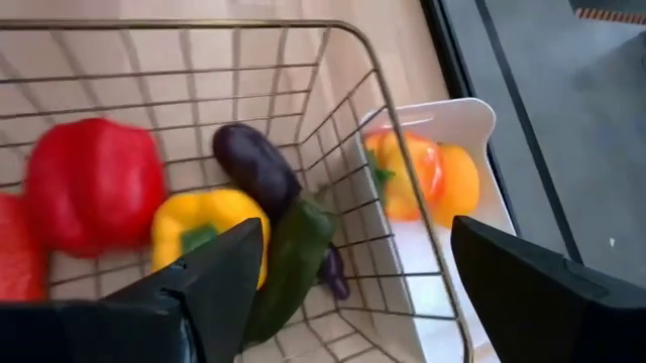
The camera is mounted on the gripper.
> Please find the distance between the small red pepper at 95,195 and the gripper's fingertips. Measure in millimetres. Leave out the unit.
159
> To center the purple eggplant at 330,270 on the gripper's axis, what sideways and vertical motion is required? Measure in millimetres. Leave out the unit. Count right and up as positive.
[-4, -98]
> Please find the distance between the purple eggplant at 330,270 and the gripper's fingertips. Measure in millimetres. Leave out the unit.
154
